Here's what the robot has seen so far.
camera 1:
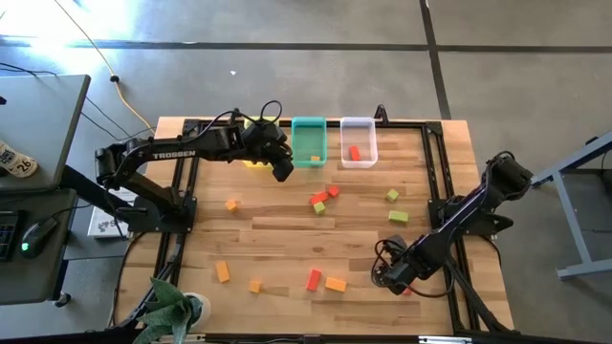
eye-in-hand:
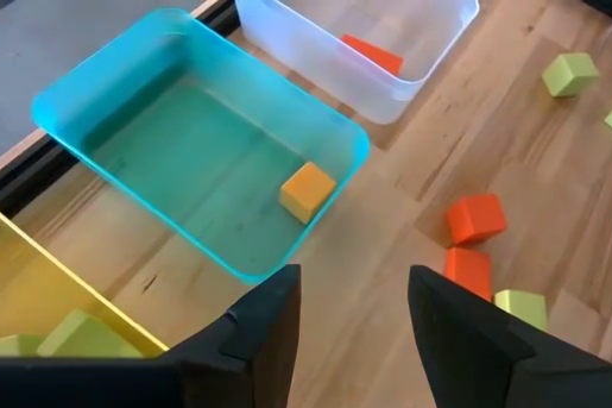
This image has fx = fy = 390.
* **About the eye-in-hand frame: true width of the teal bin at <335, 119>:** 0.185 m
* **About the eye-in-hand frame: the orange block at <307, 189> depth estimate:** 0.274 m
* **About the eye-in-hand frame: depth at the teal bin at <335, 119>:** 0.263 m
